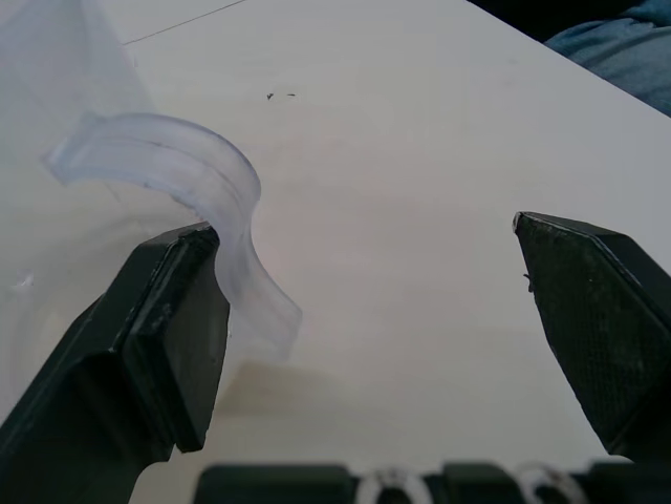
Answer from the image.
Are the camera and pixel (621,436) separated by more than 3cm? Yes
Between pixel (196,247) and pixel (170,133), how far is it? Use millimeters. 25mm
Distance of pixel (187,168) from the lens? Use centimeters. 7.9cm
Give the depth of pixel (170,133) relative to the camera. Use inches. 3.2in
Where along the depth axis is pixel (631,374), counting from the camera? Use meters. 0.061m
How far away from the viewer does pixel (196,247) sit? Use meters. 0.073m
